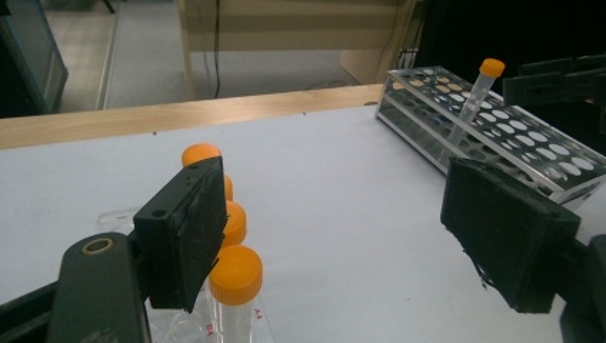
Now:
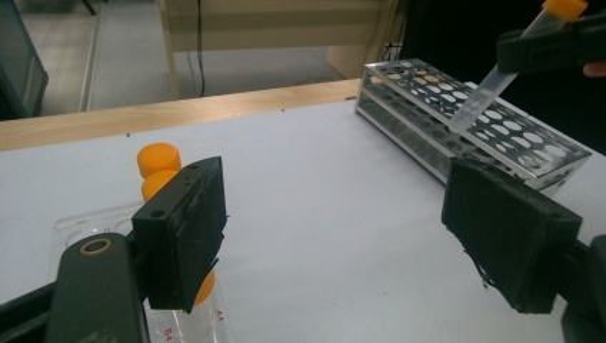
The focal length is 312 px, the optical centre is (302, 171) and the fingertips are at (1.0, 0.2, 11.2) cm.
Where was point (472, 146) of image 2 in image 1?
[496, 156]
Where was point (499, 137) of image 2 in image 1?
[525, 148]
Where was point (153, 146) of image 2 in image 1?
[198, 146]
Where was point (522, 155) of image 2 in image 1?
[547, 166]
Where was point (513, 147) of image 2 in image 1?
[539, 159]
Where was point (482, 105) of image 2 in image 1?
[506, 115]
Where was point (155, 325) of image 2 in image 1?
[196, 320]
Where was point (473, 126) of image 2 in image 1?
[498, 136]
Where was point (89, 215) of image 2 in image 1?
[128, 210]
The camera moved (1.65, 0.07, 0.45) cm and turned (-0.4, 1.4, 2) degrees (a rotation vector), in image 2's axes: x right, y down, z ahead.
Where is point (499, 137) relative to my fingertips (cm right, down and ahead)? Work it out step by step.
In image 1: (525, 148)
Lens distortion: small
Without the rotation = (525, 148) rotated by (0.4, -1.4, -2) degrees = (513, 139)
Disparity in x = 513 - 499 = 14 px
Pixels from centre = 513 - 302 = 211 px
Depth = (focal length * move right - pixels from centre * move ahead) / disparity = (312 * 1.65 - 211 * 0.45) / 14 = (514.8 - 94.95) / 14 = 419.85 / 14 = 30.0 cm
Right of the camera ≈ 19.1 cm
Down from the camera ≈ -3.3 cm
From the fingertips = (right, down, depth) - fingertips = (19.1, -3.3, 30.0) - (1.0, 0.2, 11.2) = (18.1, -3.5, 18.8) cm
Is that point where the fingertips would close? no
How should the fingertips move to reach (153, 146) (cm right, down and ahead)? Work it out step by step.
In image 1: (198, 146)
Lens distortion: small
Without the rotation = (198, 146) rotated by (0.4, -1.4, -2) degrees = (189, 147)
Disparity in x = 189 - 153 = 36 px
Pixels from centre = 189 - 302 = -113 px
Depth = (focal length * move right - pixels from centre * move ahead) / disparity = (312 * 1.65 - (-113) * 0.45) / 36 = (514.8 - (-50.85)) / 36 = 565.65 / 36 = 15.7 cm
Right of the camera = (x - centre x) * depth / focal length = (153 - 302) * 15.7 / 312 = -7.5 cm
Down from the camera = (y - centre y) * depth / focal length = (146 - 171) * 15.7 / 312 = -1.3 cm
From the fingertips = (right, down, depth) - fingertips = (-7.5, -1.3, 15.7) - (1.0, 0.2, 11.2) = (-8.5, -1.5, 4.5) cm
Is that point where the fingertips would close? no
